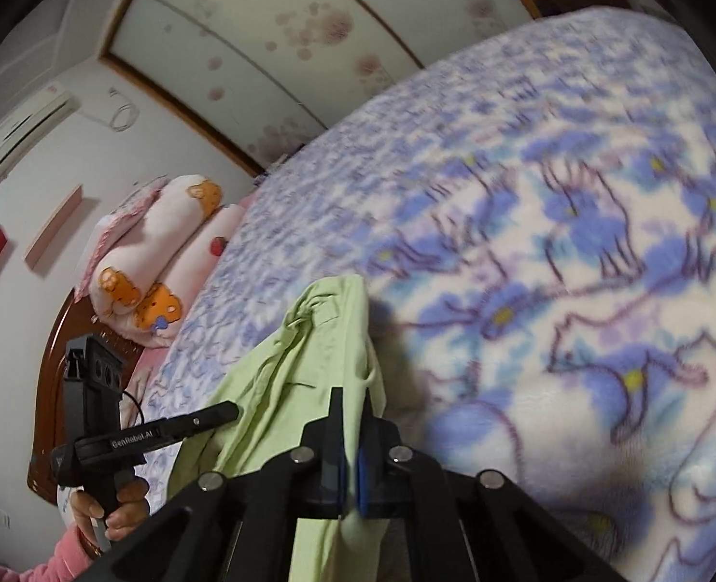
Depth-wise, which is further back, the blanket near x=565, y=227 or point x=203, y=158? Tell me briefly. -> Comparing the blanket near x=565, y=227 with point x=203, y=158, the object at greater depth is point x=203, y=158.
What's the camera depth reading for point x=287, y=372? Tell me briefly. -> From where the picture was taken, point x=287, y=372 is about 22.5 centimeters away.
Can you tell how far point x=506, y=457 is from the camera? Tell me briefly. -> From the viewpoint of this photo, point x=506, y=457 is 10.4 centimeters away.
